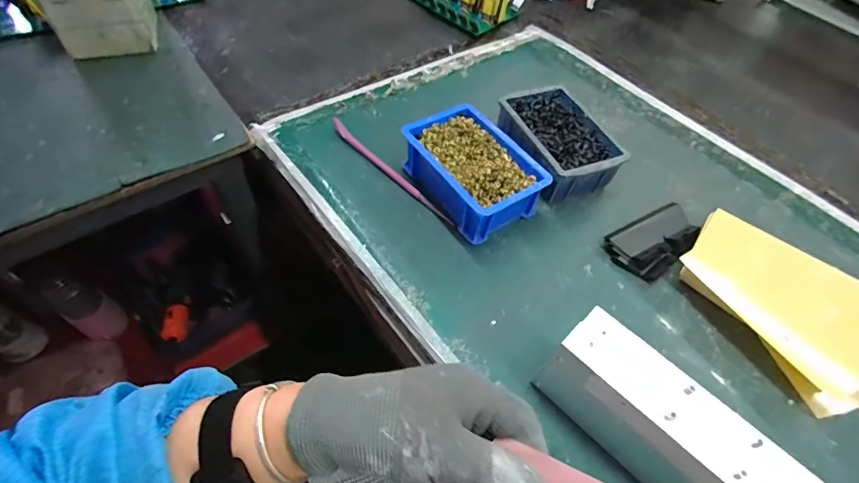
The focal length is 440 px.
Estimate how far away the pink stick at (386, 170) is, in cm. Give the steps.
Edges: (332, 120), (451, 225)
Real span ~ 18.2 cm
Span in the image = sqrt((451 - 332)**2 + (225 - 120)**2) = 159 px
Distance = focal length * real span / span in the image = 440 * 18.2 / 159 = 50.4 cm
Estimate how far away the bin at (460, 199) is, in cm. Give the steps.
Edges: (429, 116), (521, 218)
Real span ~ 15.1 cm
Span in the image = sqrt((521 - 429)**2 + (218 - 116)**2) = 137 px
Distance = focal length * real span / span in the image = 440 * 15.1 / 137 = 48.5 cm
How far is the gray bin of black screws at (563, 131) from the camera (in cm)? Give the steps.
Edges: (505, 95), (600, 189)
Real span ~ 15.9 cm
Span in the image = sqrt((600 - 505)**2 + (189 - 95)**2) = 134 px
Distance = focal length * real span / span in the image = 440 * 15.9 / 134 = 52.2 cm
